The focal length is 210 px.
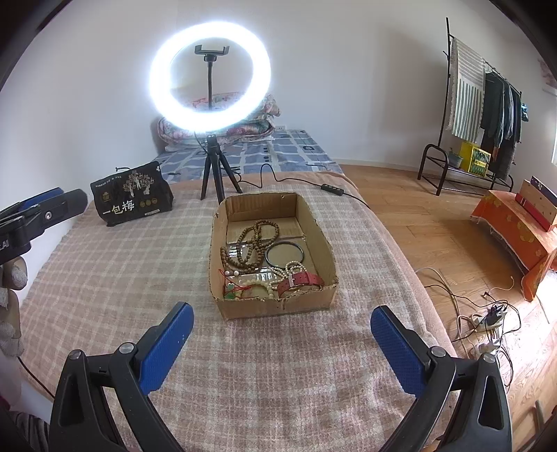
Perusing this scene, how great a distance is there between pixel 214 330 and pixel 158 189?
0.410 metres

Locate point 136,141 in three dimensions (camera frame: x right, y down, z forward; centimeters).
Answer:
(-77.7, -54.2, 87.1)

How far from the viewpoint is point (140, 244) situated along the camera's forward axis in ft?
1.374

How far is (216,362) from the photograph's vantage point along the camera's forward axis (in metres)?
0.235

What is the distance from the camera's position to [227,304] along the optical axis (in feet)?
0.808

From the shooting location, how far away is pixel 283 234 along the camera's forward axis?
1.401 feet

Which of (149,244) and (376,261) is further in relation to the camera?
(149,244)

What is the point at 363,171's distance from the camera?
167.7cm

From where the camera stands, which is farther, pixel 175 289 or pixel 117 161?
pixel 117 161

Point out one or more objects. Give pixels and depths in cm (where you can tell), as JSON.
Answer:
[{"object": "tripod", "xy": [214, 163], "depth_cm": 47.4}, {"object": "red watch strap", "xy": [301, 280], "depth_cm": 26.7}, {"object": "dark bangle", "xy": [285, 254]}, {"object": "power strip", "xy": [487, 319]}, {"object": "red-corded green charm", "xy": [230, 293], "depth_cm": 31.1}]

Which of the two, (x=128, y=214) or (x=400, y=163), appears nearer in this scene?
(x=128, y=214)

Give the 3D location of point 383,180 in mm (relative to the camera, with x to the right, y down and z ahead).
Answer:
(840, -495, 1545)

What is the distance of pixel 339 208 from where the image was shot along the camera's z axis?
0.524 meters

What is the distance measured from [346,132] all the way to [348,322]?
5.760 ft

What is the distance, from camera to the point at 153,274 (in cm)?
34.9

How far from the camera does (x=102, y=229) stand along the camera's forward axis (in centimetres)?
46.8

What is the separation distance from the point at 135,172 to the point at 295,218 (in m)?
0.427

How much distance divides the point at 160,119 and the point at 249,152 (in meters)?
0.624
